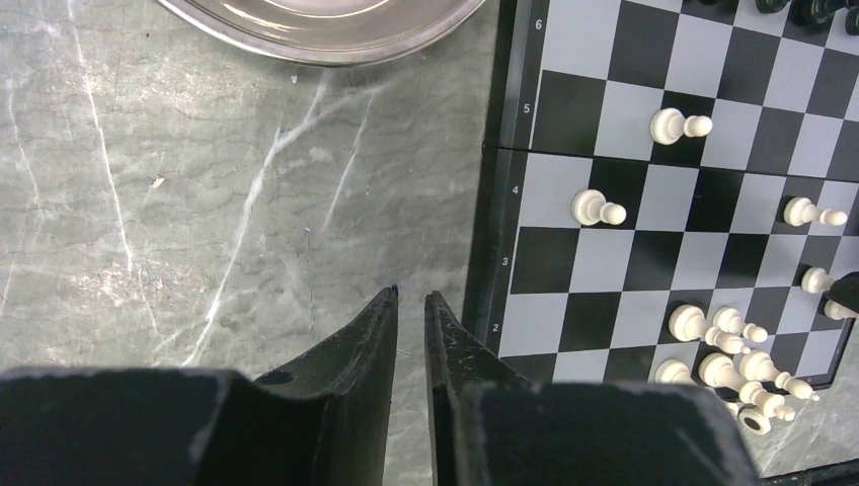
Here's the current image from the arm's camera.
Prompt: Should a gripper that must stay clear of the white pawn seen at <592, 210> avoid moving left from the small cream pawn seen at <803, 213>, as seen by the camera?
Response: yes

Prompt: Suppose the left side of the image were blacked out. Would the part of the black-and-white checkered chessboard seen at <621, 58> be hidden?
Response: no

Prompt: Between the claim that the white pawn seen at <592, 210> is further left than the small cream pawn seen at <803, 213> and the claim that the small cream pawn seen at <803, 213> is further left than the white pawn seen at <592, 210>, which is mistaken, the first claim or the second claim?
Response: the second claim

